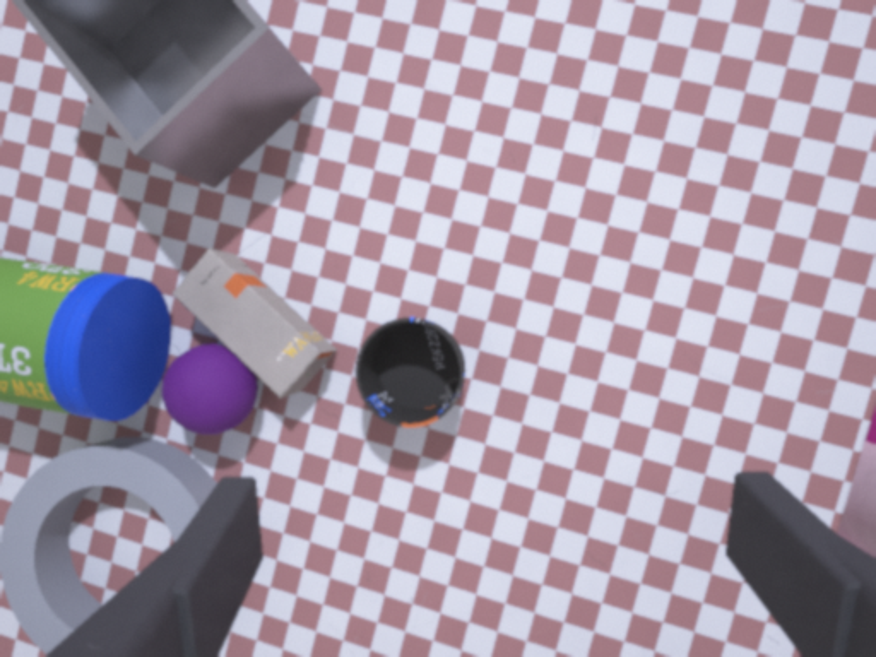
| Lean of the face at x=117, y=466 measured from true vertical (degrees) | 90 |
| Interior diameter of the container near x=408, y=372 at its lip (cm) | 4 |
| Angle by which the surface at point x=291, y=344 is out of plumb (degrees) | 89 |
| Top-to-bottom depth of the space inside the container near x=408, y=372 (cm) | 3 |
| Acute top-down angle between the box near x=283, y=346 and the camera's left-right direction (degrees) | 42 |
